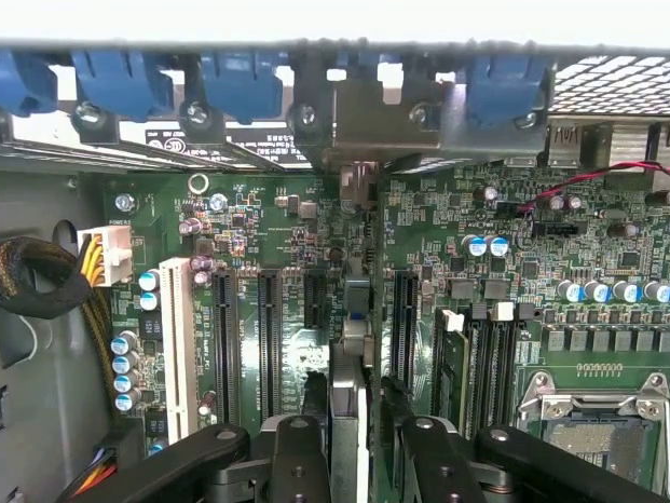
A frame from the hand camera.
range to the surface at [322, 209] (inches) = 7.5
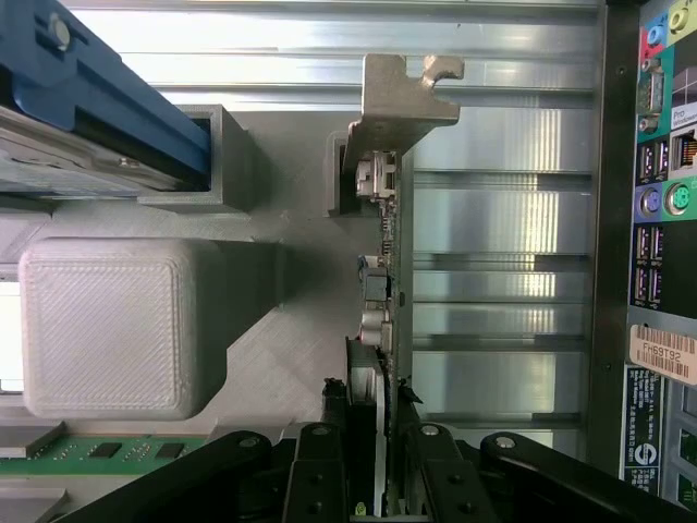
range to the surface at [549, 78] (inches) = 8.0
